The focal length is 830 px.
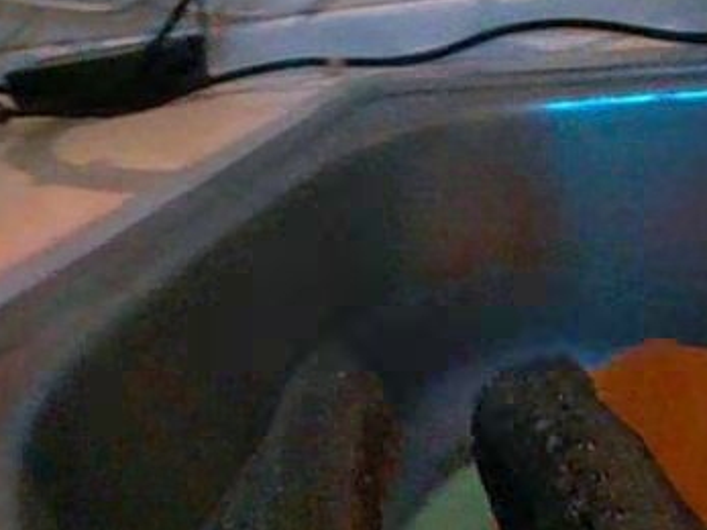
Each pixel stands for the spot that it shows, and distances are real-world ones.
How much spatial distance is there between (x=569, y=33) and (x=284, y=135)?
186mm

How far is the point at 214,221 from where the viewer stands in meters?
0.328

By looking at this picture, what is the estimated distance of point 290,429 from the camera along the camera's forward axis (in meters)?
0.081

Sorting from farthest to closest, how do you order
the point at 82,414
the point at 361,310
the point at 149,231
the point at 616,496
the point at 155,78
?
the point at 155,78
the point at 361,310
the point at 149,231
the point at 82,414
the point at 616,496

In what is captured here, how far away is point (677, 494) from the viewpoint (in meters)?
0.070

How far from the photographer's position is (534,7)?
491mm

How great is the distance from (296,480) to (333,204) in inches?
12.35

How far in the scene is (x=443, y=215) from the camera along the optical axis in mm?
420

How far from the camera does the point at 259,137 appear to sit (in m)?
0.445

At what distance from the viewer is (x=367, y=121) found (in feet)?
1.422

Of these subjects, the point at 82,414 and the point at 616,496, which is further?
the point at 82,414

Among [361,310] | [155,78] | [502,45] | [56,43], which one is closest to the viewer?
[361,310]

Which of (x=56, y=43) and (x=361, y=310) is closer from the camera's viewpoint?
(x=361, y=310)

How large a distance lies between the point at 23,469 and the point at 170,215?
161mm

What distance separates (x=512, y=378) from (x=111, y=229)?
265 mm

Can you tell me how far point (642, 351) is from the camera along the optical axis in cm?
40.0

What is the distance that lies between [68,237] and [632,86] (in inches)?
10.89

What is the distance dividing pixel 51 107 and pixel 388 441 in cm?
55.8

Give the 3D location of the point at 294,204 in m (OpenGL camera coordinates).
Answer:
(-0.025, 0.026, -0.361)

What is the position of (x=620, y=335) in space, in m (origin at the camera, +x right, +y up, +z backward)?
(0.147, -0.039, -0.441)

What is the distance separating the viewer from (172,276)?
11.47 inches

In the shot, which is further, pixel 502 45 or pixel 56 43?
pixel 56 43

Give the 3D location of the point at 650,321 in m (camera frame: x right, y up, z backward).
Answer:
(0.162, -0.031, -0.434)
